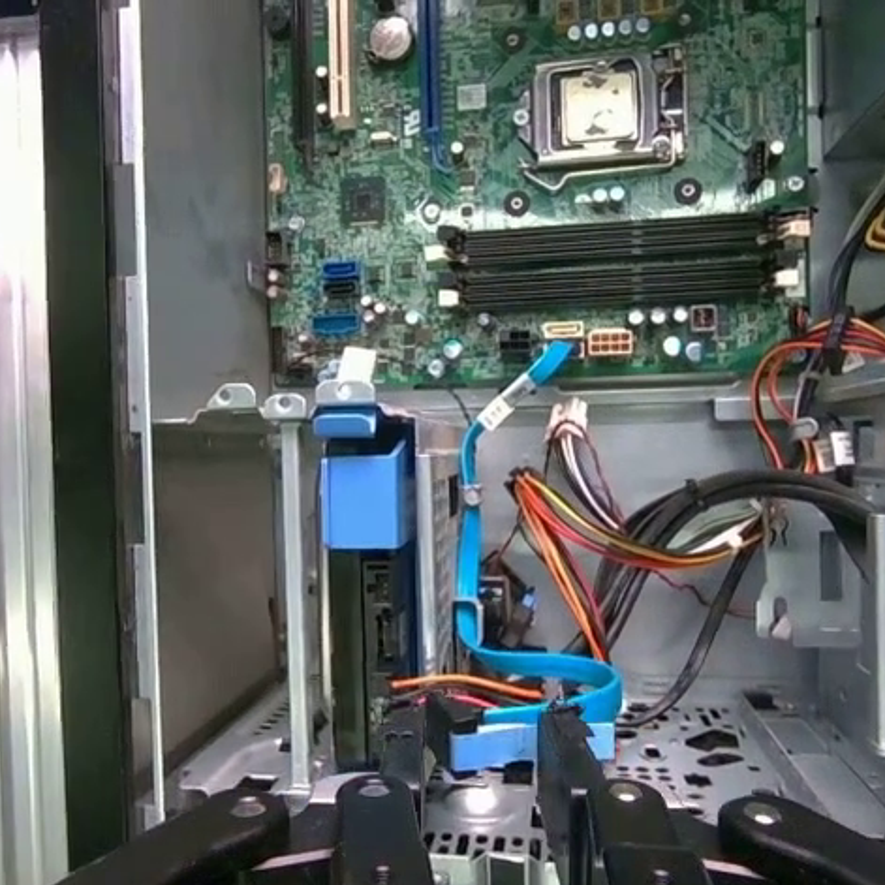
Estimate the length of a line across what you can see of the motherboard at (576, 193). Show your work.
True size ≈ 24.9 cm
Endpoints: (269, 193), (808, 193)
Size in the image = 808 - 269 = 539 px
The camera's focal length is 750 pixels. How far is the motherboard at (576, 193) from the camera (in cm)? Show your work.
Depth = focal length · true size / size in the image = 750 · 24.9 / 539 = 34.6 cm
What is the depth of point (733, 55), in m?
0.328
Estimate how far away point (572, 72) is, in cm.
33.7
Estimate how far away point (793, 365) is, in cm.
32.7
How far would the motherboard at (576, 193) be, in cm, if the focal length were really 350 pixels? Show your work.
Depth = focal length · true size / size in the image = 350 · 24.9 / 539 = 16.2 cm
